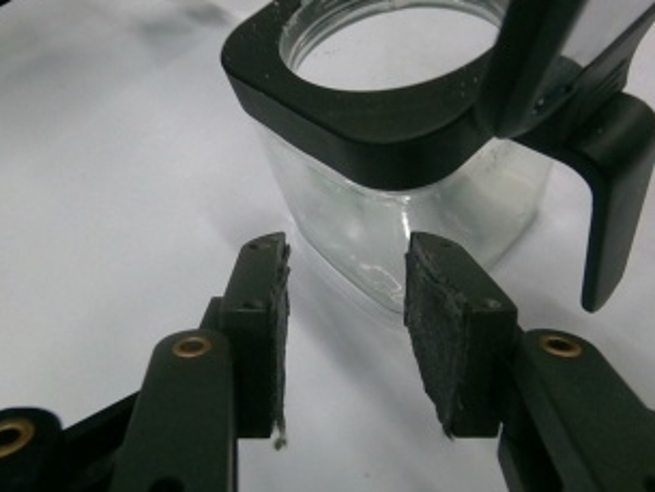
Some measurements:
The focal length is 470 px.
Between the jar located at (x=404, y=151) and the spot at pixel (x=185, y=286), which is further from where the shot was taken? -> The more distant is the spot at pixel (x=185, y=286).
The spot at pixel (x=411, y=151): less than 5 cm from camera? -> No
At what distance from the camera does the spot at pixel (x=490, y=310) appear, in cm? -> Looks like 7.4 cm.
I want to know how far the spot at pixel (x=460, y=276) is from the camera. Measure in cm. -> That's 8.5 cm.
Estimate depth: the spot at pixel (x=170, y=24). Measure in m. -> That's 0.310 m.
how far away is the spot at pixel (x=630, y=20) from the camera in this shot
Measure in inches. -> The camera is 2.7 in from the spot at pixel (x=630, y=20).
